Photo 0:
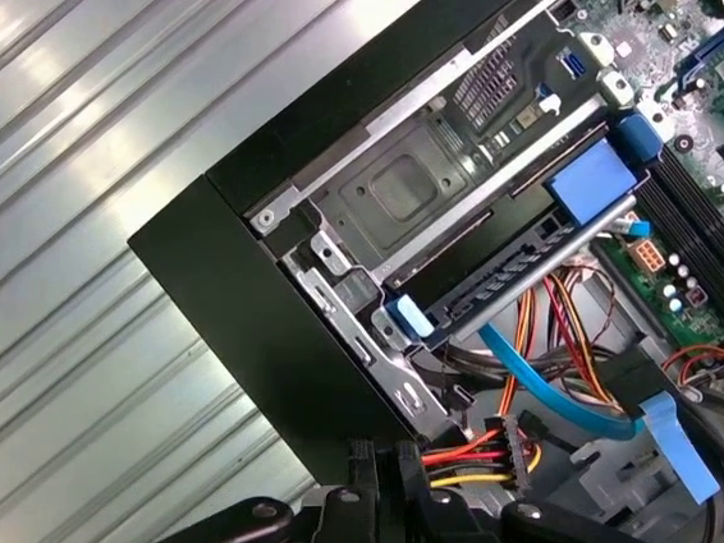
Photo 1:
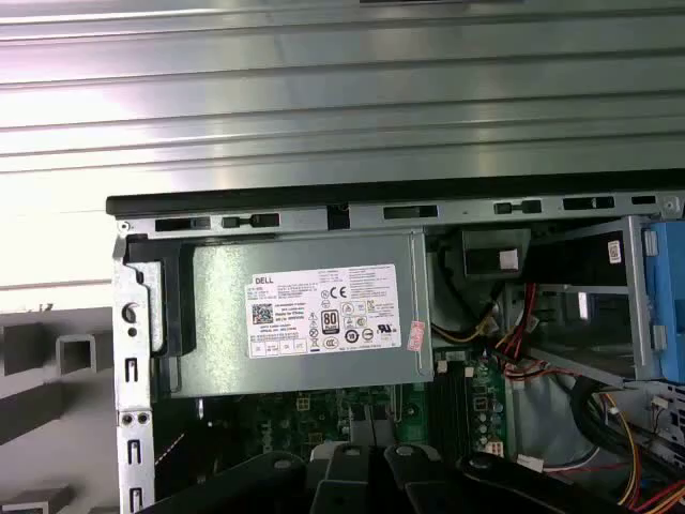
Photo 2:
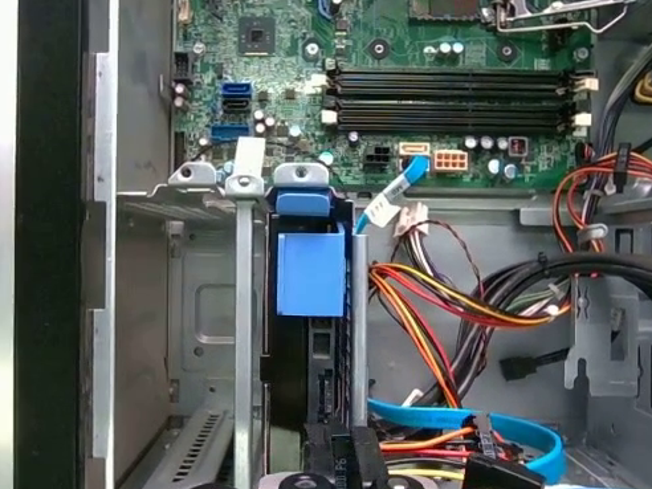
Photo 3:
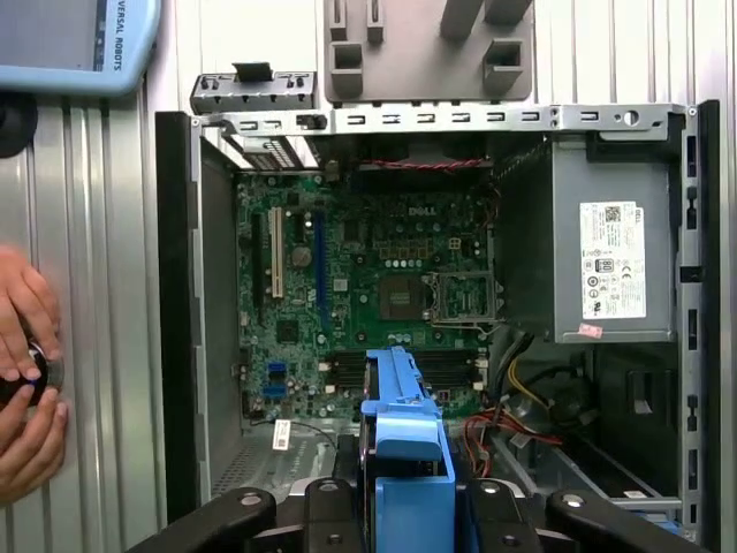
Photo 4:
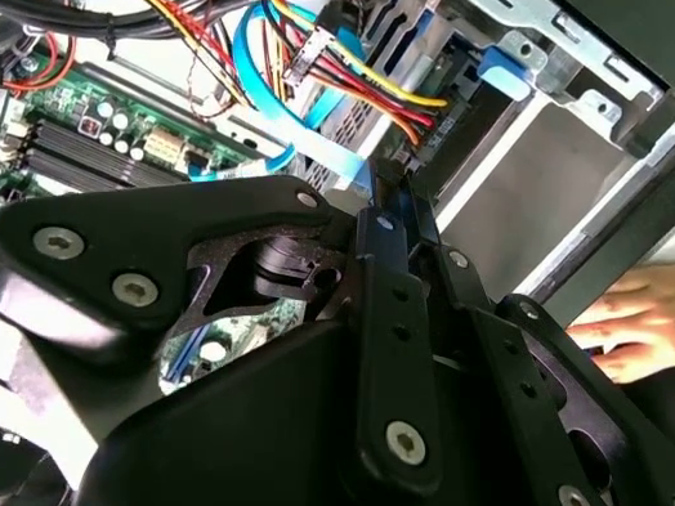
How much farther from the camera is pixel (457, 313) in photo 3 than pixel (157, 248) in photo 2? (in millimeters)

155 mm

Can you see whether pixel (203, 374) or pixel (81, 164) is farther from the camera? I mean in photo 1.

Pixel (81, 164)

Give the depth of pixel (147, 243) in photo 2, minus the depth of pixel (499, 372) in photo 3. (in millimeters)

-167 mm

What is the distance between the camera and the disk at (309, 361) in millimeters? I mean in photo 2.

169 mm

